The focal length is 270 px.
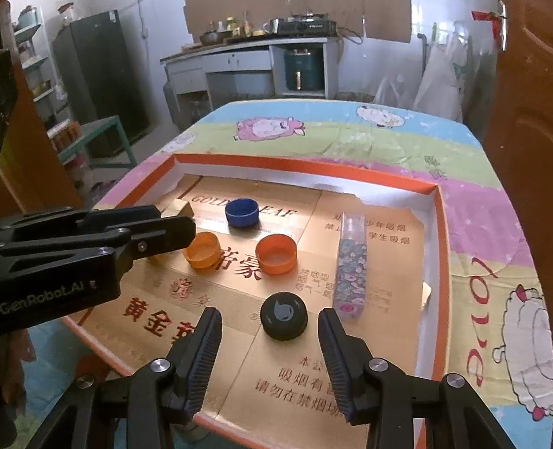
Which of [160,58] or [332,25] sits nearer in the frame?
[332,25]

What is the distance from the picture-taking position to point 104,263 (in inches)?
3.01

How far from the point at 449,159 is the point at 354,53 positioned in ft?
5.55

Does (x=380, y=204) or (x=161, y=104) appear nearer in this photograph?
(x=380, y=204)

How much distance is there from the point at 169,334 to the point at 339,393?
0.14 meters

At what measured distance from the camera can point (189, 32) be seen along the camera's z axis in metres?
1.83

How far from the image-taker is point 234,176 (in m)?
0.30

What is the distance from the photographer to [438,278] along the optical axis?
0.16 meters

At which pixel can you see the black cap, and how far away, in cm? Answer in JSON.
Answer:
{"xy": [283, 315], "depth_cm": 15.4}

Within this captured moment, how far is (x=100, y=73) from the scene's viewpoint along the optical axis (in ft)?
5.88

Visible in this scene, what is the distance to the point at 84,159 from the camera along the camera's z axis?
163.9 centimetres

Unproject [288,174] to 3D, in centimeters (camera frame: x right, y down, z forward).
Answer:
(1.3, -5.1, 26.6)

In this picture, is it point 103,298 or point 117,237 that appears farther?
point 117,237

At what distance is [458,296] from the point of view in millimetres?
161

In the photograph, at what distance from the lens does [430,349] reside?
0.13 metres

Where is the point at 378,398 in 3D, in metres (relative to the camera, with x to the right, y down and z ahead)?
(0.031, 0.051, 0.062)

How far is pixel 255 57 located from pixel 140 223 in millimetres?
1643

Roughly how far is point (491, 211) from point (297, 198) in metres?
0.22
